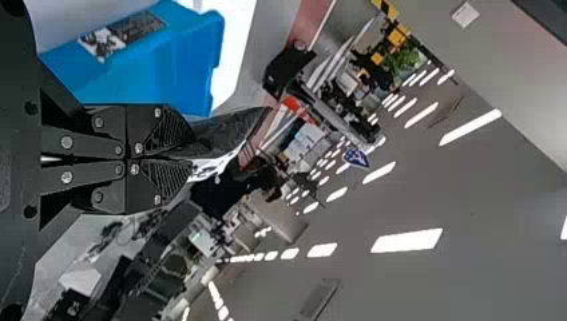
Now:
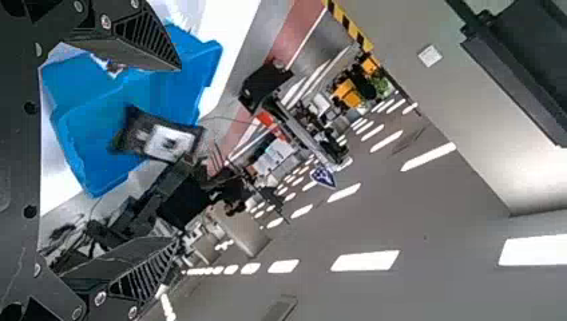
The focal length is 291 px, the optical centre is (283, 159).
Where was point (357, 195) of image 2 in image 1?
[392, 174]
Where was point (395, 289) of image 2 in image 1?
[441, 269]
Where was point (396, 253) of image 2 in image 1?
[439, 231]
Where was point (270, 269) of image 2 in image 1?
[309, 253]
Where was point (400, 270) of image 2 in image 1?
[445, 249]
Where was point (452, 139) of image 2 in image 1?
[497, 105]
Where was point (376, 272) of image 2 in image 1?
[419, 251]
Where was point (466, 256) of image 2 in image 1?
[520, 230]
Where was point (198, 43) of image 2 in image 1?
[195, 15]
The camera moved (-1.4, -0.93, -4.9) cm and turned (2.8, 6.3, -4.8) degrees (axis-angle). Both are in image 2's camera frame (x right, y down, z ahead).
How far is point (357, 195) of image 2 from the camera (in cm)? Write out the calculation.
In image 1: (392, 174)
Lens distortion: small
With the camera's turn undone = (392, 174) rotated by (-2.8, -6.3, 4.8) degrees = (355, 195)
Parallax in x = 355 − 357 = -2 px, too small to triangulate
Depth ≈ 552.6 cm
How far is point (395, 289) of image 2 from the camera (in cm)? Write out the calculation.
In image 1: (441, 269)
Lens distortion: small
With the camera's turn undone = (441, 269) rotated by (-2.8, -6.3, 4.8) degrees = (395, 291)
Parallax in y = 291 − 289 = 2 px, too small to triangulate
Depth ≈ 287.6 cm
